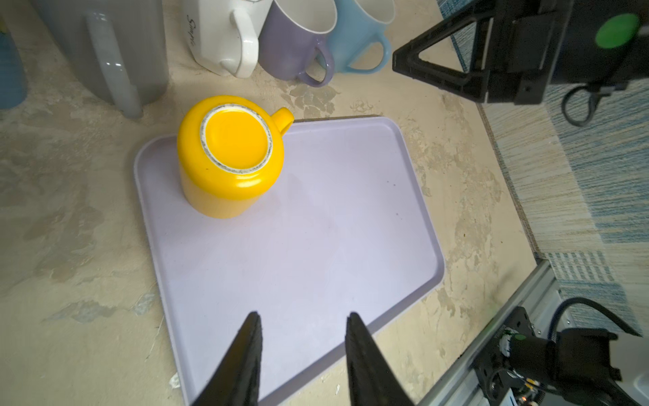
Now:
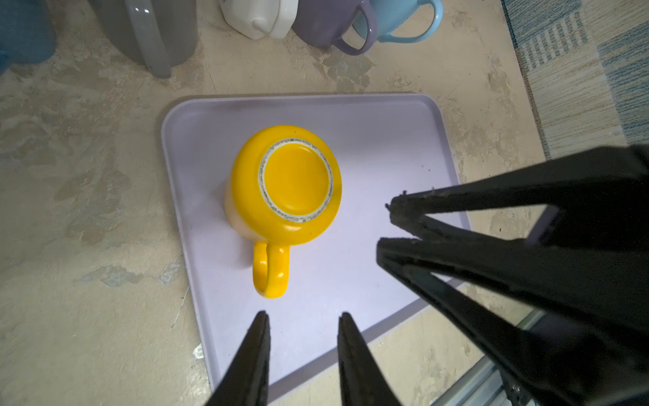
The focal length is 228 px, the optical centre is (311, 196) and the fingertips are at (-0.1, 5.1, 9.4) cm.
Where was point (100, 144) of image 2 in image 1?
[72, 182]
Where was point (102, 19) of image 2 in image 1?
[74, 64]
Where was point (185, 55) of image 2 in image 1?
[156, 93]
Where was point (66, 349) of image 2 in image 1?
[34, 392]
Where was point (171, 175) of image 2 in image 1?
[144, 207]
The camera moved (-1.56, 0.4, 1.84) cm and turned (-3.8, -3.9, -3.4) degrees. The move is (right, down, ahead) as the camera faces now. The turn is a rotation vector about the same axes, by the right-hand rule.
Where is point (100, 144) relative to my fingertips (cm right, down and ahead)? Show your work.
In image 1: (72, 182)
Lens distortion: small, but non-square pixels can throw off triangulation
Depth ≈ 19.1 cm
Right of the camera ≈ -17.7 cm
Down from the camera ≈ -4.0 cm
From the fingertips = (right, down, depth) - fingertips = (-17.7, -4.0, 19.1) - (-0.1, 5.1, 9.4) = (-17.6, -9.1, 9.7) cm
Would the fingertips close on that exact spot? no
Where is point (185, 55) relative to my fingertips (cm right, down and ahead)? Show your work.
In image 1: (156, 93)
Lens distortion: small, but non-square pixels can throw off triangulation
Depth ≈ 22.1 cm
Right of the camera ≈ -12.2 cm
Down from the camera ≈ -12.8 cm
From the fingertips = (right, down, depth) - fingertips = (-12.2, -12.8, 22.1) - (-0.1, 5.1, 9.4) = (-12.1, -17.9, 12.7) cm
Would the fingertips close on that exact spot? no
